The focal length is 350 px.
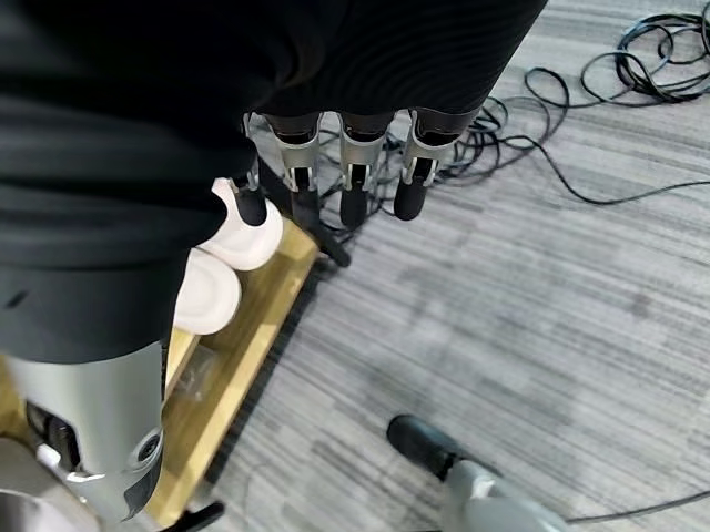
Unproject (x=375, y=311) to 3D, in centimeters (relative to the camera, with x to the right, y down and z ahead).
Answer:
(7.4, 5.8, 69.7)

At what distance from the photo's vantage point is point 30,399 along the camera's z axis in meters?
0.064

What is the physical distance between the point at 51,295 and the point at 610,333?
72.2 centimetres

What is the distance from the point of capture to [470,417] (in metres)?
0.609

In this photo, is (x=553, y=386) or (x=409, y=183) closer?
(x=409, y=183)

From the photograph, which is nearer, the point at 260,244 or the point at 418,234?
the point at 260,244

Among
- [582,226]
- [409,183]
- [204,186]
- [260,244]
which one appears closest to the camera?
[204,186]

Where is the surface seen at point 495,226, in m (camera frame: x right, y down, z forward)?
(0.300, -0.108, 0.670)

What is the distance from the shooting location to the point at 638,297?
57.8cm

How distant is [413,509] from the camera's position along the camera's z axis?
0.594 metres

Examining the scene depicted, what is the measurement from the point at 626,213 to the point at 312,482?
2.428 ft

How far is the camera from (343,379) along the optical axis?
680 mm

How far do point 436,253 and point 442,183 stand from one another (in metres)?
0.150

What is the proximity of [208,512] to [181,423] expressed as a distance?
0.591 feet

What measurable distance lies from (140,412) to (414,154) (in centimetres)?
11.9

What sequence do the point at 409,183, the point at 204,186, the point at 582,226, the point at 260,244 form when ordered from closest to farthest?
1. the point at 204,186
2. the point at 409,183
3. the point at 260,244
4. the point at 582,226

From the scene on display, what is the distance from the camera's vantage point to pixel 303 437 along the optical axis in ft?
2.215

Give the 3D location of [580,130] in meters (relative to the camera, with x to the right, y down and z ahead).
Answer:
(0.457, -0.288, 0.662)

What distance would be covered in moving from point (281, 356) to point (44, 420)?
676 mm

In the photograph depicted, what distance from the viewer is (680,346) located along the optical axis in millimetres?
545

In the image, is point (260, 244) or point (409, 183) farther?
point (260, 244)

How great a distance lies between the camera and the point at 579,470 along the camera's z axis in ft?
1.793

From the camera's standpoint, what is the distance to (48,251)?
49 mm
